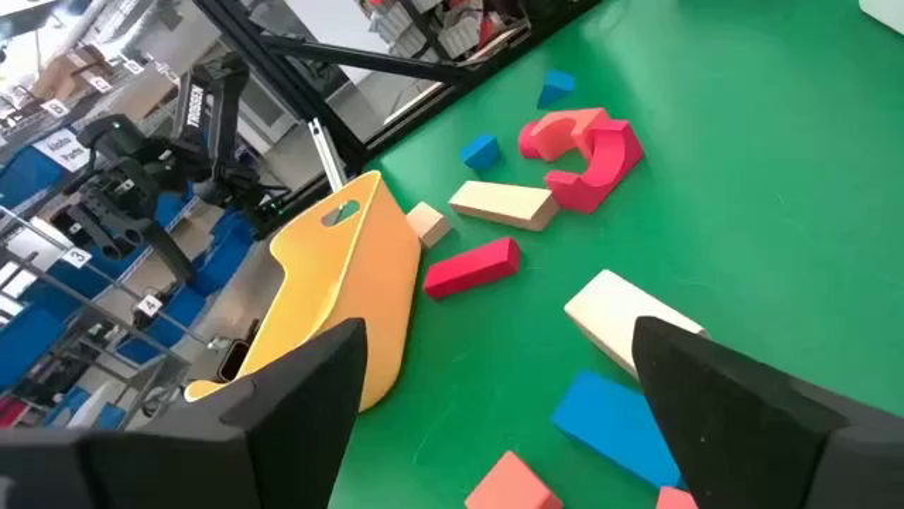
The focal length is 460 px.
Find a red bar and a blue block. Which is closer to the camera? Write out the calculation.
Red bar: pixel (471, 266), depth ≈ 32.4 cm
Blue block: pixel (613, 422), depth ≈ 18.8 cm
Compare the depths: 18.8 < 32.4
Closer to the camera: blue block
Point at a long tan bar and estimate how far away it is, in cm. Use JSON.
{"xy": [503, 202], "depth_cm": 35.6}
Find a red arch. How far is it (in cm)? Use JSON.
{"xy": [610, 159], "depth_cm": 29.9}
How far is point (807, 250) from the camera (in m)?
0.200
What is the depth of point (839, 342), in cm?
16.8
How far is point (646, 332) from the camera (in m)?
0.100
